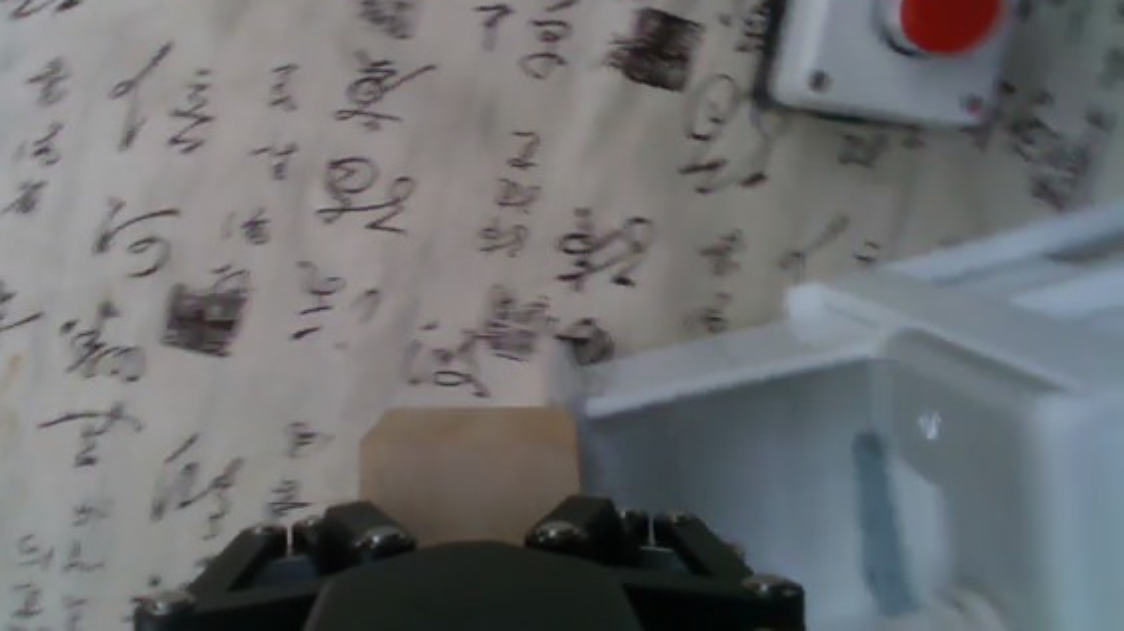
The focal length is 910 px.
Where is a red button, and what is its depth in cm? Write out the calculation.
Pixel: (952, 5)
Opposite edges: (901, 2), (1002, 2)
Size in the image = 1002 - 901 = 101 px
Physical size ~ 3.5 cm
Depth = focal length * physical size / size in the image = 910 * 3.5 / 101 = 31.5 cm
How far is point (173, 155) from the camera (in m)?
0.39
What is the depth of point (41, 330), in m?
0.40
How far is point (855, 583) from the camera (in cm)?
39.2
